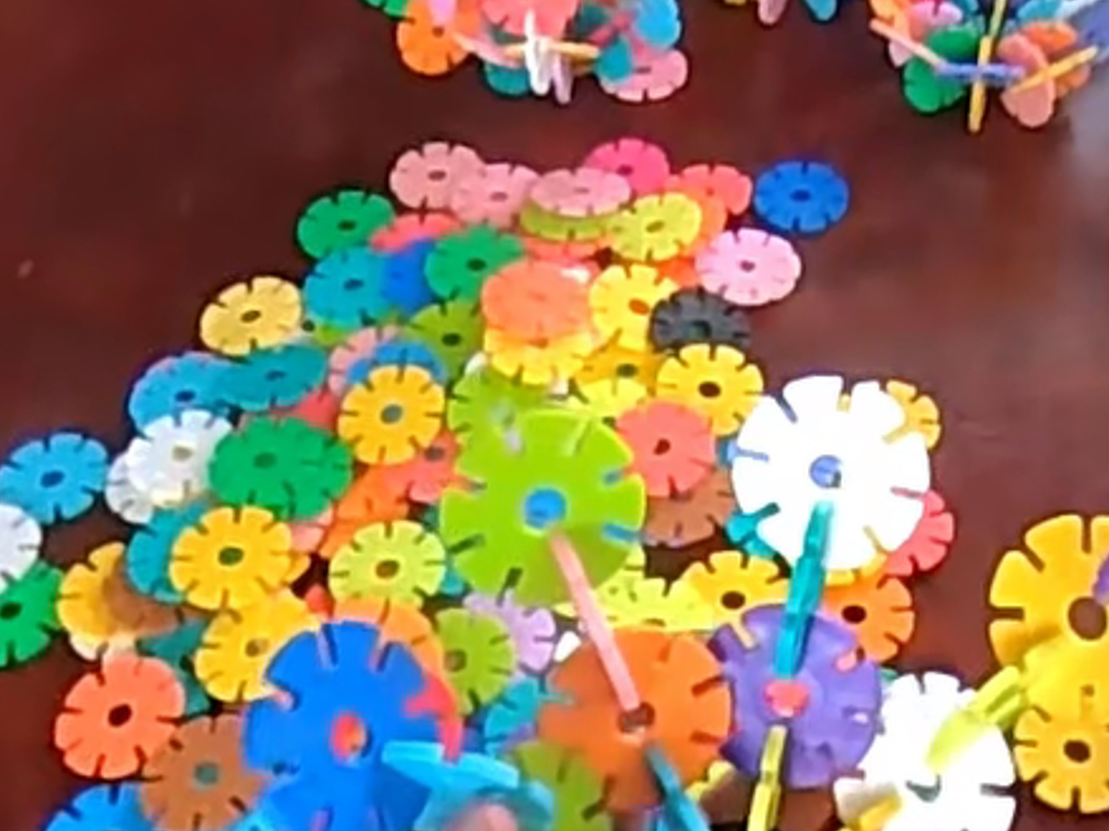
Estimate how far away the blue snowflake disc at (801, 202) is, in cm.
54.5
